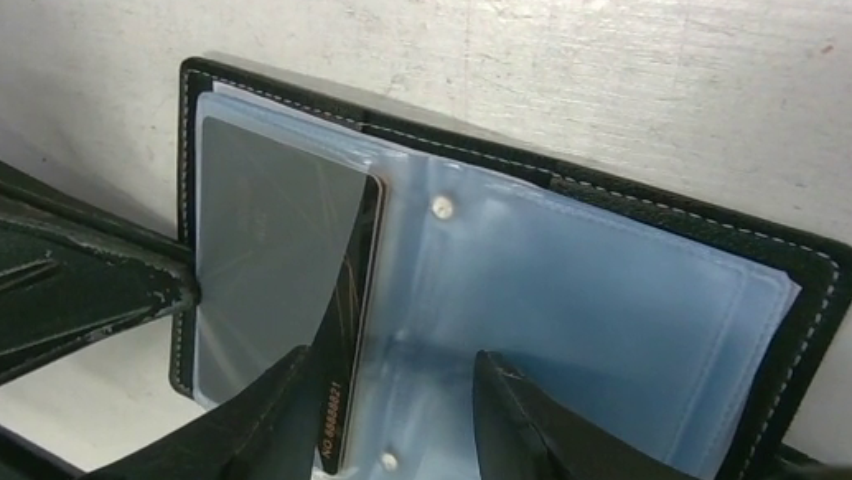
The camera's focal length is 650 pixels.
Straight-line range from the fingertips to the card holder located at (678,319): 6.1 centimetres.
